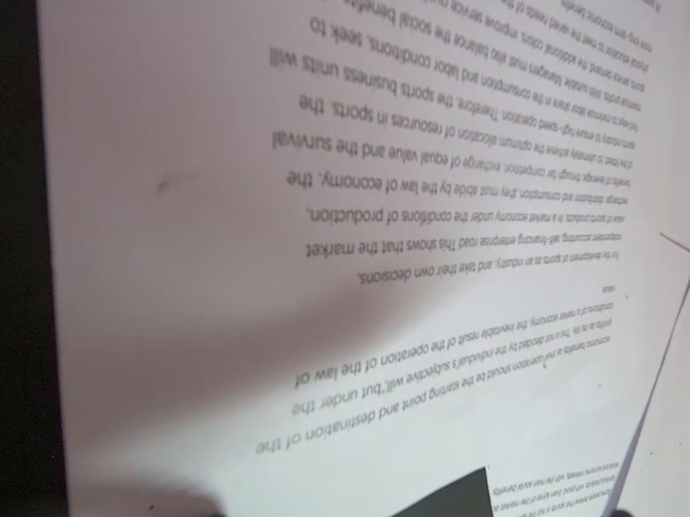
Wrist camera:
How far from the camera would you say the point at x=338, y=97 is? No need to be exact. Approx. 10 cm.
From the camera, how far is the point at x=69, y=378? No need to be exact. Approx. 8 cm.
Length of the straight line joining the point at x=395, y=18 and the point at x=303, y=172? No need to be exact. Approx. 4 cm.
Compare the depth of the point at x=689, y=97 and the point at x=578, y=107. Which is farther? The point at x=689, y=97.
